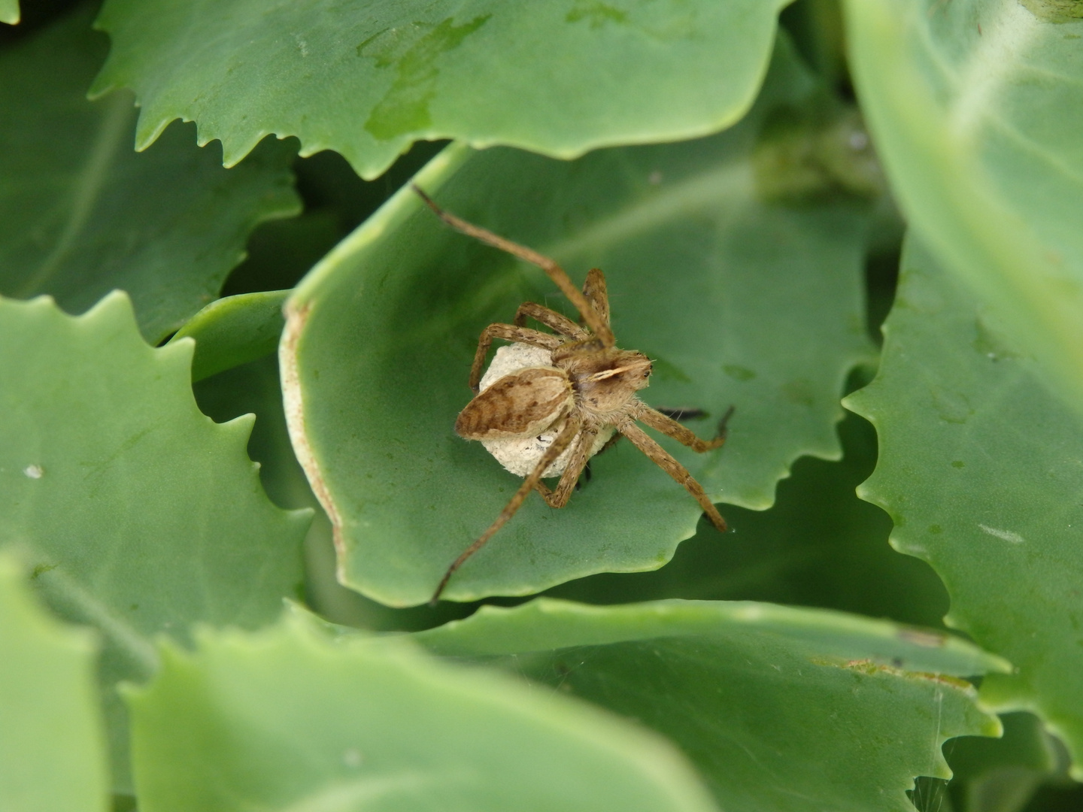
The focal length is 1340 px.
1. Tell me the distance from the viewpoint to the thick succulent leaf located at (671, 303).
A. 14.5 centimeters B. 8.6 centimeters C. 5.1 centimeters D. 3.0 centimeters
B
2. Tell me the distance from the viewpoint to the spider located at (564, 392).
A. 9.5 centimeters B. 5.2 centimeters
A
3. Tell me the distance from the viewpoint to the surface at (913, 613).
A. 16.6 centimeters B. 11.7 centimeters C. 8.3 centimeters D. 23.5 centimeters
C
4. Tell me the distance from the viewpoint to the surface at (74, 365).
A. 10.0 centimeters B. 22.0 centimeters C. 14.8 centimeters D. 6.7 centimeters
D
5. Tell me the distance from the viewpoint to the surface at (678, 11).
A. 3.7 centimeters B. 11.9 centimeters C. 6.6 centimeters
C
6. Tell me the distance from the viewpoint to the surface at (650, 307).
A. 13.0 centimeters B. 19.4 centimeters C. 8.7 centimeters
C
